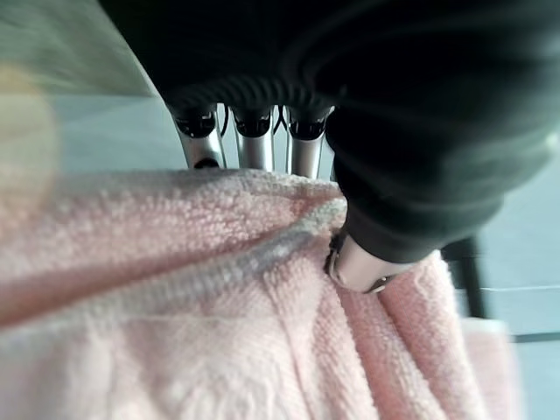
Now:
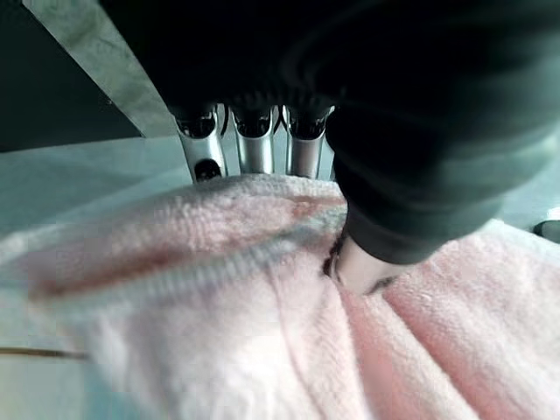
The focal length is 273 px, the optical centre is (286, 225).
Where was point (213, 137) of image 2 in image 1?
on the gripper
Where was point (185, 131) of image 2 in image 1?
on the gripper
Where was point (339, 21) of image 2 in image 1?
on the gripper
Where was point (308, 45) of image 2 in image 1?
on the gripper
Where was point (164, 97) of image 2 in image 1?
on the gripper
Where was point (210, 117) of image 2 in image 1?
on the gripper
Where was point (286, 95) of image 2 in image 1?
on the gripper
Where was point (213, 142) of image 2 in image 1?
on the gripper
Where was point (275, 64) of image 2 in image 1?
on the gripper
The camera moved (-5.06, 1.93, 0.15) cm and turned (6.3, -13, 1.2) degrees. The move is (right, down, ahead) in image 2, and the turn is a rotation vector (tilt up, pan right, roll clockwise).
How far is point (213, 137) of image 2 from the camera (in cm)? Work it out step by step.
Match in image 1: it moves with the camera, so can't triangulate
Depth ≈ 12.1 cm
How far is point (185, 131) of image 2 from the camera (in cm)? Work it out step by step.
Match in image 1: it moves with the camera, so can't triangulate
Depth ≈ 11.9 cm
